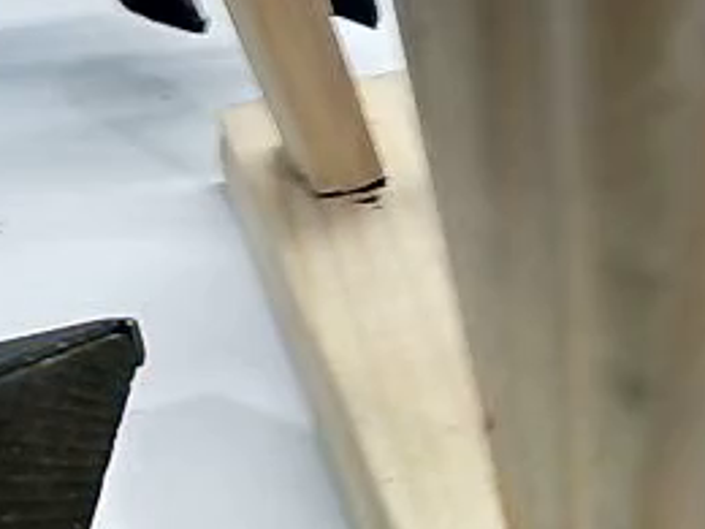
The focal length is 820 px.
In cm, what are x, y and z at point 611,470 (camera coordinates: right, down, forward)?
(2.2, 1.7, 6.6)

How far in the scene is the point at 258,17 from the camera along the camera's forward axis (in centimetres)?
18.7

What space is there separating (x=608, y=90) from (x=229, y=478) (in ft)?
0.433

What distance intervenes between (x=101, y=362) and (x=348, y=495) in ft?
0.233

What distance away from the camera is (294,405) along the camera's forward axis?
183 mm

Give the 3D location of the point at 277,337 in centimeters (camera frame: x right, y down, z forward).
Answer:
(-1.8, 1.8, 20.5)

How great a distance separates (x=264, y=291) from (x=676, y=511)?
0.160 metres

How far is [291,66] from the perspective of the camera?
19.4cm

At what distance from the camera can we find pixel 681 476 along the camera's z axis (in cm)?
6.4

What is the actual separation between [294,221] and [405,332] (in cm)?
5.1

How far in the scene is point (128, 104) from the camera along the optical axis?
0.332 metres

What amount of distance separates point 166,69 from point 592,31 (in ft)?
1.082

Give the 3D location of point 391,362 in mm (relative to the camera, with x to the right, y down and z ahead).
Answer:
(8, 19, 162)

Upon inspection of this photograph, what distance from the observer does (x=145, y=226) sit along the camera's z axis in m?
0.255

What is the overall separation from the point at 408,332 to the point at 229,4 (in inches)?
3.31

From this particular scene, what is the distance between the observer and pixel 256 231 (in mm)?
220

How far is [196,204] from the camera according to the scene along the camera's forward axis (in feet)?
0.865

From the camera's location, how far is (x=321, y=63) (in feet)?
0.640
